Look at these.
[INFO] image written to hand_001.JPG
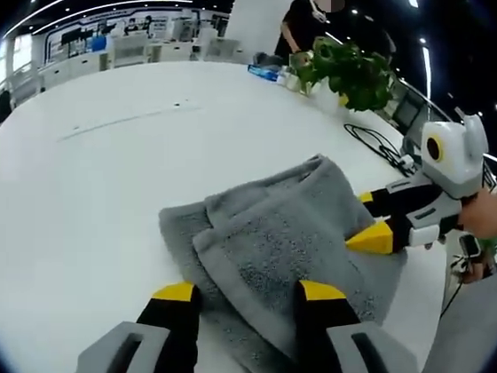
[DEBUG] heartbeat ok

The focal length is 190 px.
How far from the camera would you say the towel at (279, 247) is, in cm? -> About 12.2cm.
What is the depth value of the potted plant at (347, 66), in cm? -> Depth: 44.3cm.
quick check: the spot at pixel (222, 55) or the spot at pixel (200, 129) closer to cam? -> Going with the spot at pixel (200, 129).
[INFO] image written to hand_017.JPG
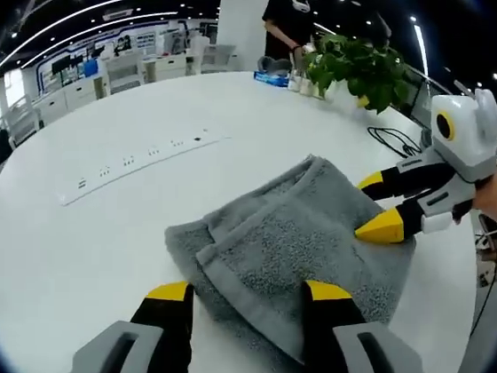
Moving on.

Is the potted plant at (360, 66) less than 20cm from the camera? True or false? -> false
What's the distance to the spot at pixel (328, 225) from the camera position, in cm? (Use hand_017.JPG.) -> Maybe 14.6cm.
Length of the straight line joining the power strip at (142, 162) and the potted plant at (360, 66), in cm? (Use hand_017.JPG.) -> Close to 59.4cm.
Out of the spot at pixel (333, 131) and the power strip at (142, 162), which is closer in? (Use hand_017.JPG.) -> Pretty sure it's the power strip at (142, 162).
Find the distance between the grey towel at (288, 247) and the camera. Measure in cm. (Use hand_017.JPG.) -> Maybe 12.2cm.
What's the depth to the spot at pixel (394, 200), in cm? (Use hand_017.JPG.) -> 24.4cm or so.
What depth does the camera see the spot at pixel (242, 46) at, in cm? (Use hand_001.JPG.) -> 219.6cm from the camera.
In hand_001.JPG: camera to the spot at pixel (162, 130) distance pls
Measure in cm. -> About 25.4cm.
